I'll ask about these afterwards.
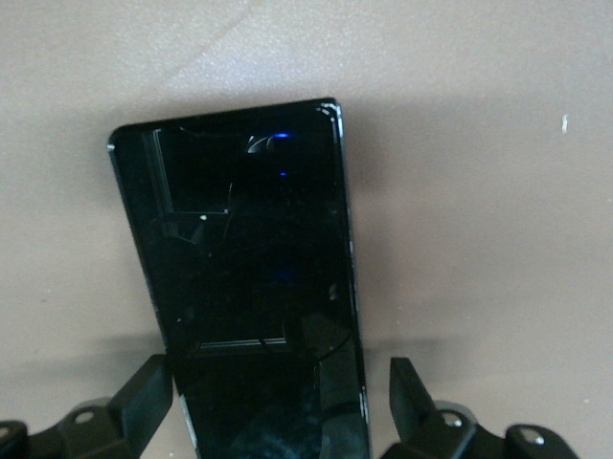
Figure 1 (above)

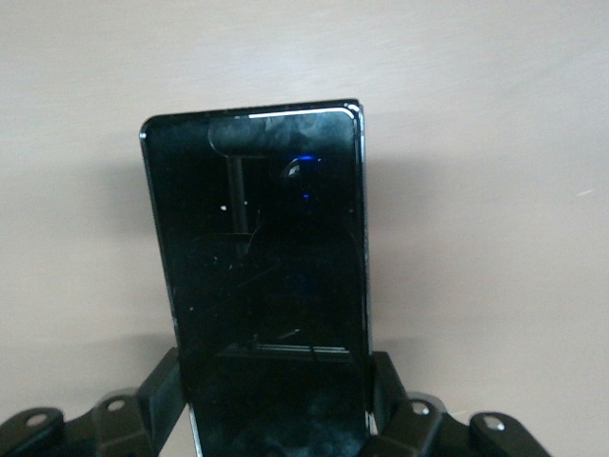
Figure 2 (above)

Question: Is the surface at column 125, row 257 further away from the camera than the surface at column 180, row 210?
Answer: Yes.

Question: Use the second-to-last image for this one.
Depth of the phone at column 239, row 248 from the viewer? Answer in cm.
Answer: 12cm.

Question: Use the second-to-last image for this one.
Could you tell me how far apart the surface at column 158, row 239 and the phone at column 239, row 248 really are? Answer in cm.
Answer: 3cm.

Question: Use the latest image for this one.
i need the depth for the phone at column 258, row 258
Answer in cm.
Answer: 12cm.

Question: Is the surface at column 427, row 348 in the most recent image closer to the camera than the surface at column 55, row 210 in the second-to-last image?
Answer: No.

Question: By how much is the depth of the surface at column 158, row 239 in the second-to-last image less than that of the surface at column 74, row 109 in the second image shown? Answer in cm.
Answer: 2cm.

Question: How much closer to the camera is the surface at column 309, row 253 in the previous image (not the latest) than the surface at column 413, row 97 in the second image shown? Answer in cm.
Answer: 2cm.

